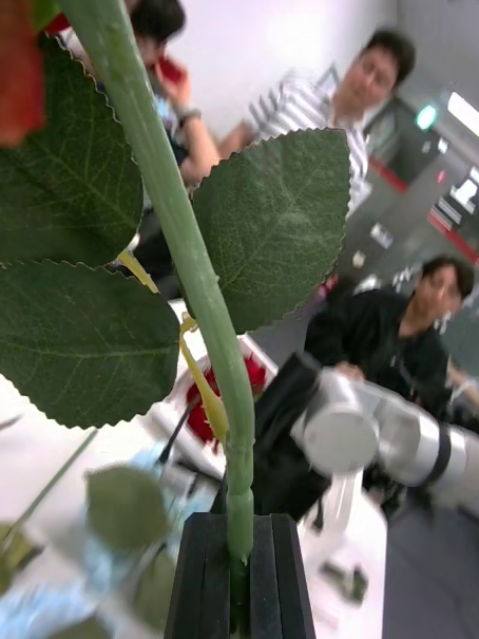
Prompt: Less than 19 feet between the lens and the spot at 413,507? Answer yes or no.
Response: Yes

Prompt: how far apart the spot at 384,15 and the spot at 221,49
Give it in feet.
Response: 6.7

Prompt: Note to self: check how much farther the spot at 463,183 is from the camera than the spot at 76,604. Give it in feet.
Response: 15.2

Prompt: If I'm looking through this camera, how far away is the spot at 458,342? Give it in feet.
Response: 16.0

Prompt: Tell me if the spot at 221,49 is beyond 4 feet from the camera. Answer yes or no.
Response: Yes

